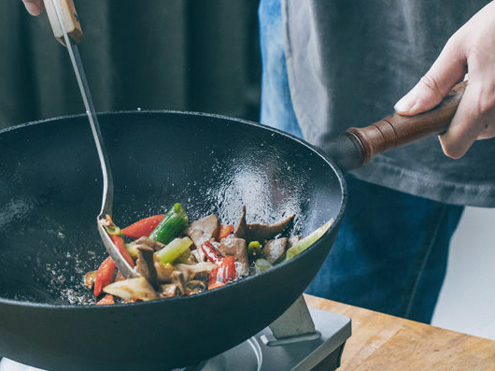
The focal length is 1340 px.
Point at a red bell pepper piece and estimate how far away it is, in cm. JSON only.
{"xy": [143, 226], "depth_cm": 103.2}
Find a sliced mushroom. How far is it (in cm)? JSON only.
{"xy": [261, 228], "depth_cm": 96.5}
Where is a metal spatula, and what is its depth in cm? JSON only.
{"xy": [72, 38], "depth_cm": 98.1}
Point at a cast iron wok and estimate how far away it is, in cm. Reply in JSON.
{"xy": [44, 231], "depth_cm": 103.3}
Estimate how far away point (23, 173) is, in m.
1.029
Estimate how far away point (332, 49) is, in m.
1.232
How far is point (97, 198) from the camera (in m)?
1.058
